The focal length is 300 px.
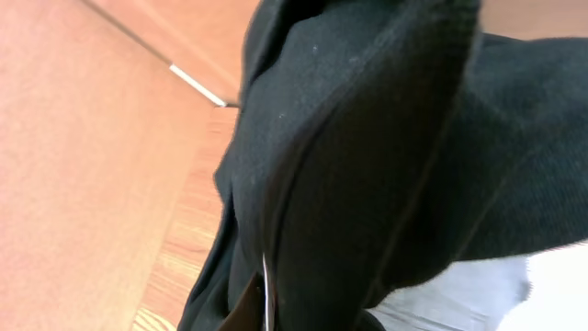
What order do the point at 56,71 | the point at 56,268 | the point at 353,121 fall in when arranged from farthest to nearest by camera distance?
the point at 56,268 → the point at 56,71 → the point at 353,121

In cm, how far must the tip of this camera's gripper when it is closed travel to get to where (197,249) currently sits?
42.8

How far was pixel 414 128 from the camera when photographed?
0.199ft

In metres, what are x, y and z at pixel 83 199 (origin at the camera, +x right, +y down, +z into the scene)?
(-0.289, 0.046, 0.403)

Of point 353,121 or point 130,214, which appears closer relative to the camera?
point 353,121

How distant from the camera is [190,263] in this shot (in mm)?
478

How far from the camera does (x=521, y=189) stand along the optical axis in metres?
0.074

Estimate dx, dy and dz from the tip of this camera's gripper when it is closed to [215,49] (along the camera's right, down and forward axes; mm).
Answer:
(-96, -176, 268)

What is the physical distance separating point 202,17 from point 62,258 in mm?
364

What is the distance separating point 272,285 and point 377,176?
3.6 cm

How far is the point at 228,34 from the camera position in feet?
1.060

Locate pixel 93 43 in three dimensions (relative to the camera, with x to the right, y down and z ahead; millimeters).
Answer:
(-253, -153, 370)

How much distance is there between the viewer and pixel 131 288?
48.9 centimetres

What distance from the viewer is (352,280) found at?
2.62 inches

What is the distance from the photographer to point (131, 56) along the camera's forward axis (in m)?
0.412

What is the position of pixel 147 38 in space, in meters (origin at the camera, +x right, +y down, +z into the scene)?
(-0.192, -0.166, 0.384)

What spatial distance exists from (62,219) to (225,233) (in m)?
0.379

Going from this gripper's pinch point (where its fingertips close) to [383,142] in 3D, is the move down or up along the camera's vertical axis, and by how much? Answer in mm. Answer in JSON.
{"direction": "up", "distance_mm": 39}

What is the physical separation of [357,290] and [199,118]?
1.680 feet

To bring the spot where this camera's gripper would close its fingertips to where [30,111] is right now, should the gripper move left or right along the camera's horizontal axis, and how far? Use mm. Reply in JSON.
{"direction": "left", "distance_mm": 300}

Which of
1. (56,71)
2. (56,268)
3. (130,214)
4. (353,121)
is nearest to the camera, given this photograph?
(353,121)

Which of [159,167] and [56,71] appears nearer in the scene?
[56,71]

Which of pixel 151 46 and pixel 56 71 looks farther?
pixel 151 46

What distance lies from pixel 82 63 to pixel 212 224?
282 mm

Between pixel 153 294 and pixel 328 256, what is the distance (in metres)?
0.525

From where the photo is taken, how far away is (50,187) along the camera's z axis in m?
0.369

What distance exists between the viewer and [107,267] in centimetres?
44.9
